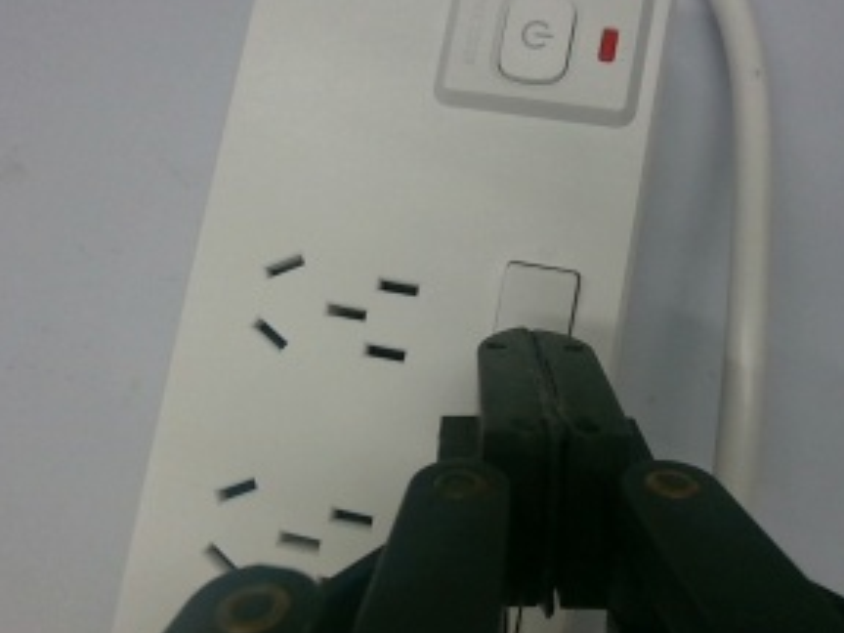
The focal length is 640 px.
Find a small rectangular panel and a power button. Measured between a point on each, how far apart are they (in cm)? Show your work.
Small rectangular panel: at (537, 300), depth ≈ 11.8 cm
Power button: at (534, 33), depth ≈ 12.0 cm
Difference across the image ≈ 5.1 cm
Depth difference = 12.0 - 11.8 = 0.2 cm
Total distance = √(difference across the image² + depth difference²) = √(5.1² + 0.2²) = 5.1 cm
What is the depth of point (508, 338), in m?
0.107
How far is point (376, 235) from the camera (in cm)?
12.3
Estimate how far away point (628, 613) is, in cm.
7.1
